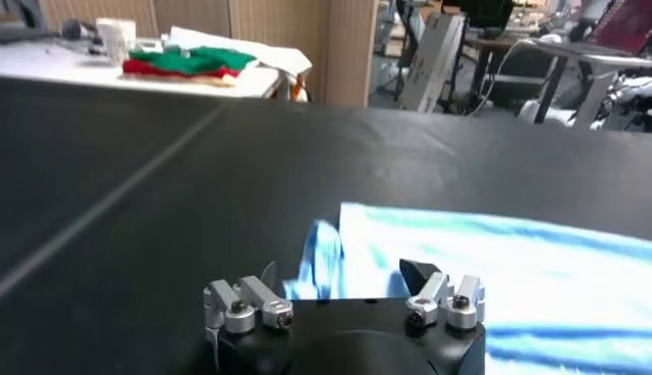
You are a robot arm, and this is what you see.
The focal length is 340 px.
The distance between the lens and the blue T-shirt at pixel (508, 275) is 247 millimetres.
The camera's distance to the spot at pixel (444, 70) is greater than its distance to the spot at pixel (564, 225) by 1954 millimetres.
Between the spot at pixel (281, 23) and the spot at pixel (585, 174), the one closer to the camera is the spot at pixel (585, 174).
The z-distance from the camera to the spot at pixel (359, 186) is 364 millimetres.
